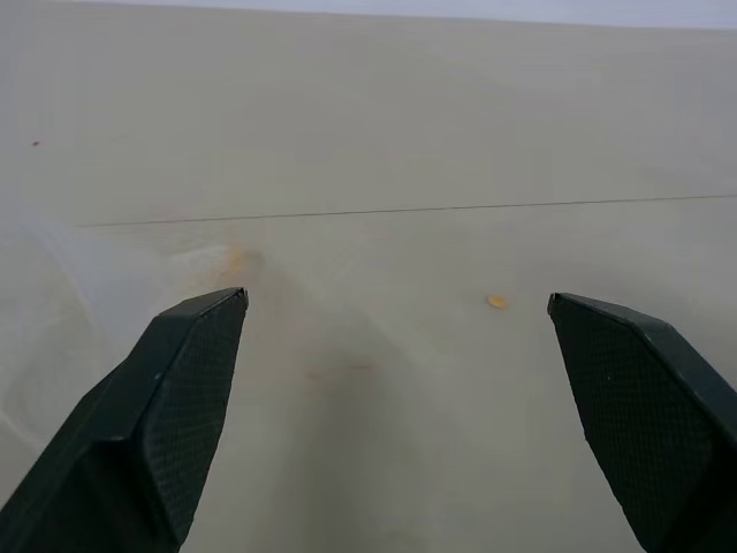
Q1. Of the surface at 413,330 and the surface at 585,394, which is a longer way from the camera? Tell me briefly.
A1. The surface at 413,330 sits farther back.

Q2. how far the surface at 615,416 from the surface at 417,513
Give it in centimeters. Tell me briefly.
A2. roughly 5.4 centimeters

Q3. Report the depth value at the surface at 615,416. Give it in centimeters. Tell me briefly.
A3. It's about 7.8 centimeters away.

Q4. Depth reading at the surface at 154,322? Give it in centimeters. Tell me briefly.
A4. Depth: 7.5 centimeters.

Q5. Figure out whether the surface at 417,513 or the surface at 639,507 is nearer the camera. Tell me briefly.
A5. Looks like the surface at 639,507.

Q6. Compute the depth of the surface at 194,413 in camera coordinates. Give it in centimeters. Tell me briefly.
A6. That's 7.0 centimeters.

